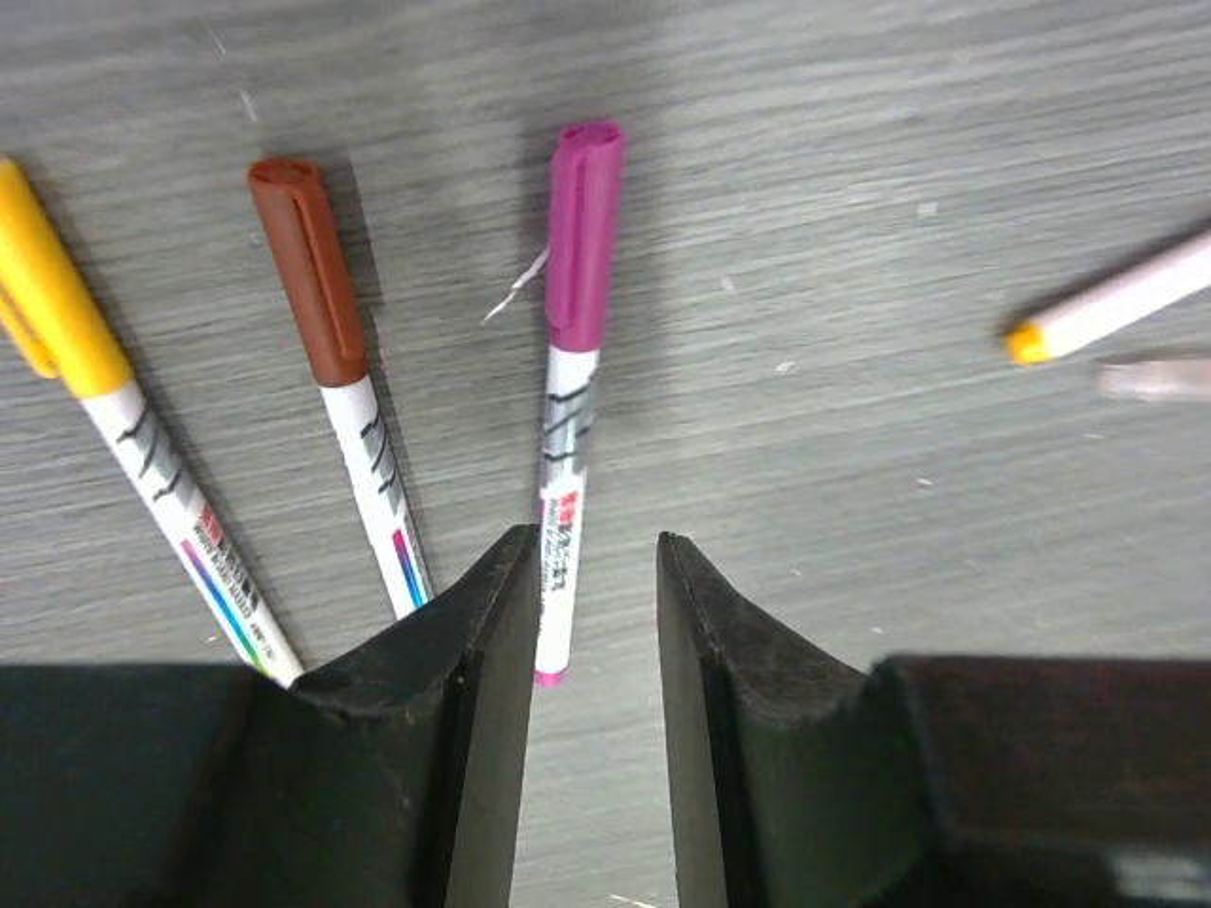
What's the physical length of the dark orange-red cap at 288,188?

It's 4.2 cm long.

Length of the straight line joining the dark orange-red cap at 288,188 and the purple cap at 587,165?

Just about 5.1 cm.

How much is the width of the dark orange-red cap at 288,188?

roughly 1.2 cm

